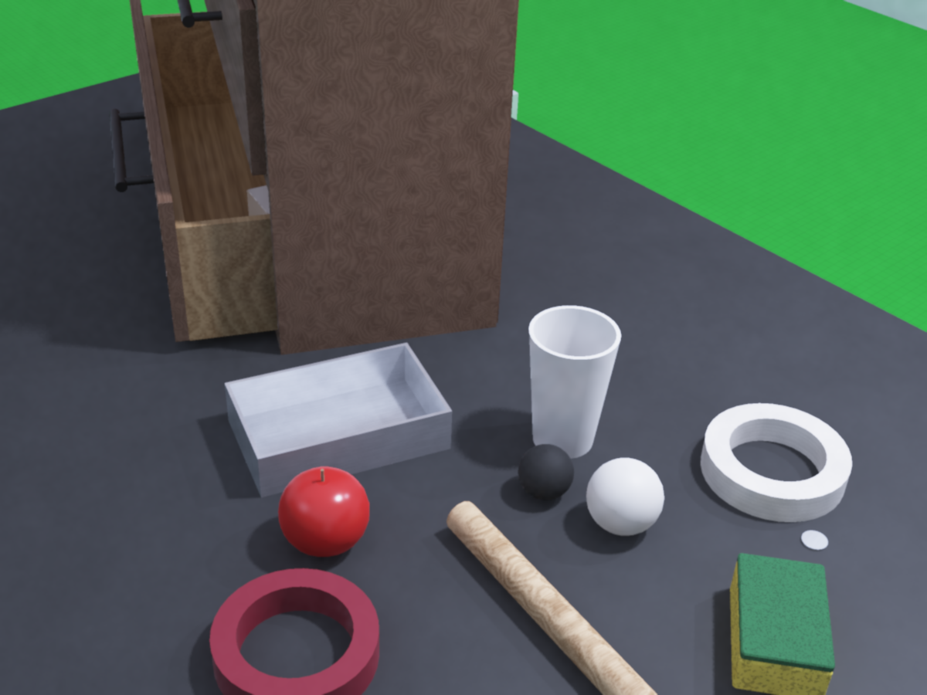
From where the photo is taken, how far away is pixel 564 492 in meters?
0.90

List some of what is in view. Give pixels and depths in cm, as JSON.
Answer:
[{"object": "coin", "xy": [814, 540], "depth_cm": 88.9}]

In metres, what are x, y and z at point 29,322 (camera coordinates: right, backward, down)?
(-0.393, -1.080, -0.023)

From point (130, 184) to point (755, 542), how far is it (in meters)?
0.65

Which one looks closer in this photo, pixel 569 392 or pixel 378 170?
pixel 569 392

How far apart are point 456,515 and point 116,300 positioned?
43.6 cm

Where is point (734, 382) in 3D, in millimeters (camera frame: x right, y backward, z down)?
(237, -1046, 31)

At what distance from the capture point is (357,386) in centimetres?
101.1

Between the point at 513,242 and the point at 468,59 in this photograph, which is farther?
the point at 513,242

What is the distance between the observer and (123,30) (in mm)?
3976

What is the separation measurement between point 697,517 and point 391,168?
0.37m

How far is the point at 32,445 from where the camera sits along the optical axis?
94.6 cm

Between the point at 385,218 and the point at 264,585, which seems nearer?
the point at 264,585

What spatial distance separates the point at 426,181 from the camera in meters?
0.99

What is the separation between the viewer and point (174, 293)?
1.01 m

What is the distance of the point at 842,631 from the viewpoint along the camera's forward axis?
0.82 m

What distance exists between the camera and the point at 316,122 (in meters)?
0.93

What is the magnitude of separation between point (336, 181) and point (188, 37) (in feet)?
1.66
